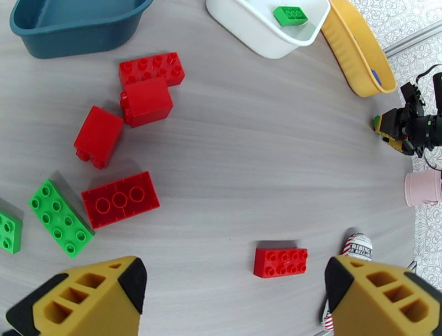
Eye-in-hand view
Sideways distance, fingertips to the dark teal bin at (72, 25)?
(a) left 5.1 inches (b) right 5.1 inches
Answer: a
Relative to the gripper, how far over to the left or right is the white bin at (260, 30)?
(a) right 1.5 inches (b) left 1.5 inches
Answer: a
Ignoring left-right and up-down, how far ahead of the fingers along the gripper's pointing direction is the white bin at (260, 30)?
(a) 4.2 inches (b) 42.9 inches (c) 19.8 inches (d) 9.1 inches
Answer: d
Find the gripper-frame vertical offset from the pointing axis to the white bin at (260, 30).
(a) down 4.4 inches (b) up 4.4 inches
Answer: b
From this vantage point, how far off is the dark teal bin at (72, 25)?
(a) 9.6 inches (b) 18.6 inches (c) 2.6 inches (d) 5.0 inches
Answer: d
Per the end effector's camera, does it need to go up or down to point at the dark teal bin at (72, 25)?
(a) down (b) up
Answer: b
